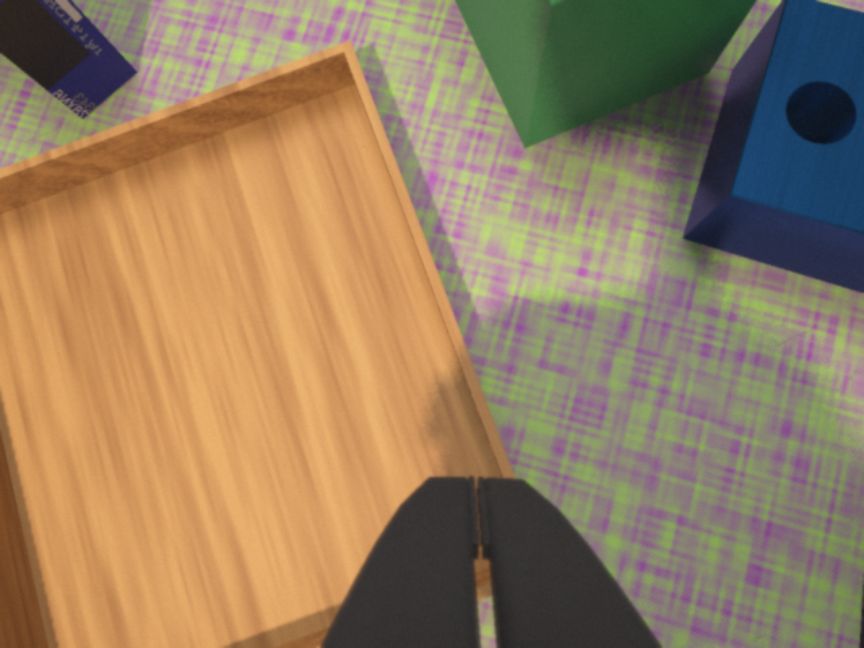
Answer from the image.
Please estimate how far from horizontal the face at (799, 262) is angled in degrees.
90
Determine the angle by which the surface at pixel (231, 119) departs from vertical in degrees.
0
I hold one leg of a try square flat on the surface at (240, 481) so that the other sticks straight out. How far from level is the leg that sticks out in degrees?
90
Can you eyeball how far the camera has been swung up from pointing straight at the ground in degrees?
11
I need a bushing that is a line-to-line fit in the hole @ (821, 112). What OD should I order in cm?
1.9
